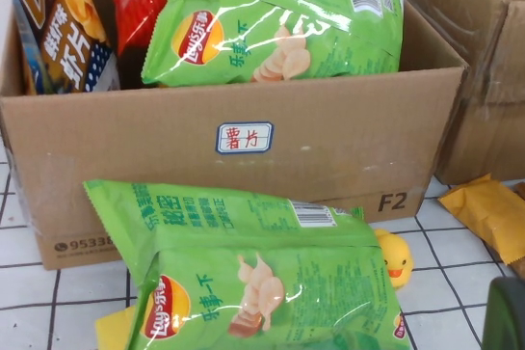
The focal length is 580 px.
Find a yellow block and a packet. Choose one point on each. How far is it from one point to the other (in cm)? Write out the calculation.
Yellow block: at (112, 327), depth: about 35.9 cm
Packet: at (245, 275), depth: about 34.2 cm
Difference in the image plane: about 9.0 cm
Depth difference = 35.9 - 34.2 = 1.7 cm
Total distance = sqrt(difference in the image plane^2 + depth difference^2) = sqrt(9.0^2 + 1.7^2) = 9.2 cm
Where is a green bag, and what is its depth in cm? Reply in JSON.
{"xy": [251, 13], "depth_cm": 36.7}
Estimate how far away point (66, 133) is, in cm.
35.2
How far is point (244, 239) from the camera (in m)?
0.36
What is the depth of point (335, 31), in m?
0.40
